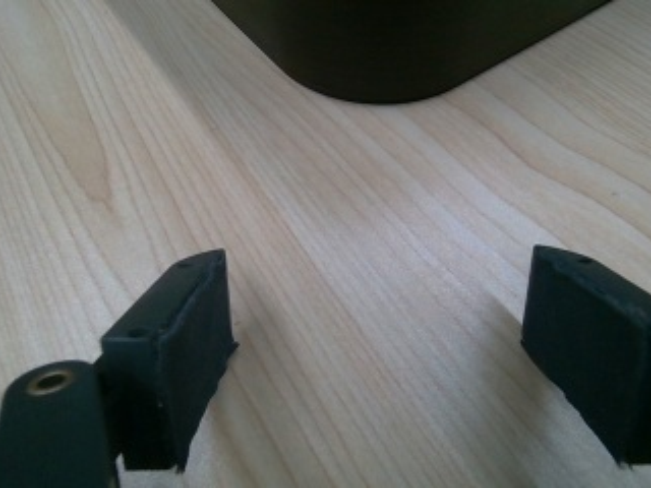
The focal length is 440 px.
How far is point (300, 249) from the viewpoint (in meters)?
0.117

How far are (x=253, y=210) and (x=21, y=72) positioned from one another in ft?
0.346

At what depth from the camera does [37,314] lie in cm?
11.1

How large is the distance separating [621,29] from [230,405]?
18.3 centimetres

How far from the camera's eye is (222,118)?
5.58 inches

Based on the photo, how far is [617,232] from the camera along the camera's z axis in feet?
0.378

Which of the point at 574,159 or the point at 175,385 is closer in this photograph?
the point at 175,385

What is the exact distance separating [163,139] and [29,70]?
0.064 m

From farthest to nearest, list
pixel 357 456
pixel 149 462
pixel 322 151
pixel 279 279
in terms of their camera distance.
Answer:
pixel 322 151, pixel 279 279, pixel 357 456, pixel 149 462

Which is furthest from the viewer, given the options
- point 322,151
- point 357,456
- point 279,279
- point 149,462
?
point 322,151

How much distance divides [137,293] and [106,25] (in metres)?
0.117

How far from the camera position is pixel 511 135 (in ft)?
0.440

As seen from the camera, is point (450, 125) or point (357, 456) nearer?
point (357, 456)

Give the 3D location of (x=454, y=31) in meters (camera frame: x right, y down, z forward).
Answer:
(0.036, -0.060, 0.123)

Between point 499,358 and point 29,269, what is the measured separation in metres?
0.120

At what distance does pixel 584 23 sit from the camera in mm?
160

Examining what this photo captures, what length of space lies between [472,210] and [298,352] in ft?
0.200

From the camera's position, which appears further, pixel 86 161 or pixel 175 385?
pixel 86 161

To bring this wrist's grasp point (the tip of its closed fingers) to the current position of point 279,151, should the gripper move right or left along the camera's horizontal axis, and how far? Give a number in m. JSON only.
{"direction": "left", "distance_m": 0.026}

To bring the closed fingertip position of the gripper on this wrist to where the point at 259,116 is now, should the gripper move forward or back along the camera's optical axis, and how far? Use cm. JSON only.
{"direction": "forward", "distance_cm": 2.9}

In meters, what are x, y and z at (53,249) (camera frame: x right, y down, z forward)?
(-0.072, 0.001, 0.120)

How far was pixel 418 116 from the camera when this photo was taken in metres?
0.139

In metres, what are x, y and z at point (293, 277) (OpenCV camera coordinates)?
(-0.008, 0.009, 0.113)

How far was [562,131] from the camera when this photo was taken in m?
0.134

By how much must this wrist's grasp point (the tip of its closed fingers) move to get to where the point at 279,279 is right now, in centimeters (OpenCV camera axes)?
(-2.4, 0.3, 0.0)

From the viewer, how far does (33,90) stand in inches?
5.98

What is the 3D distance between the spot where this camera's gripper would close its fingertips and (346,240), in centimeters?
1.1
